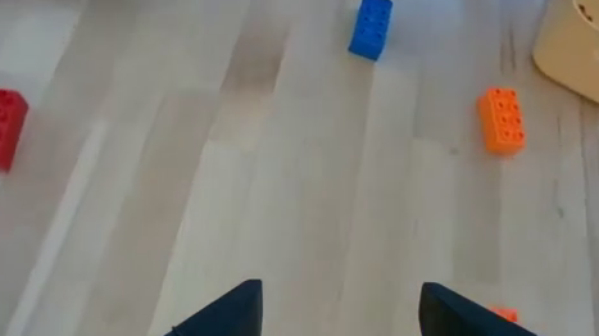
**Question:** If the picture were flipped upside down, would the blue block at (x=368, y=40) be below the orange brick at (x=499, y=109)?
**Answer:** Yes.

**Question:** Which way should the gripper drift, left or right, to bump into the orange brick at (x=499, y=109)?
**Answer:** Right.

**Question:** If the photo is rotated 90 degrees clockwise, which ends up farther left: the blue block at (x=368, y=40) or the orange brick at (x=499, y=109)?
**Answer:** The orange brick.

**Question:** To set a sponge in the opposite half of the image from the orange brick at (x=499, y=109), should the robot put it in the right or left half?
**Answer:** Left.

